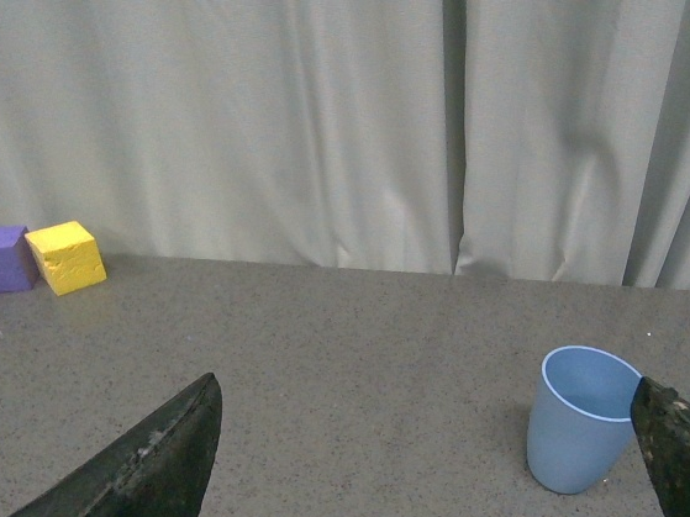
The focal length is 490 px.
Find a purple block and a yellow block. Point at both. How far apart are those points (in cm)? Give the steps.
Purple block: at (6, 257), depth ≈ 57.5 cm
Yellow block: at (67, 257), depth ≈ 58.7 cm
Offset in the image plane ≈ 6.4 cm
Depth offset = 58.7 - 57.5 = 1.2 cm
Total distance = √(offset in the image plane² + depth offset²) = √(6.4² + 1.2²) = 6.5 cm
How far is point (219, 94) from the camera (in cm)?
56.4
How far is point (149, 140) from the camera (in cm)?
59.5
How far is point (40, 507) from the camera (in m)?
0.06
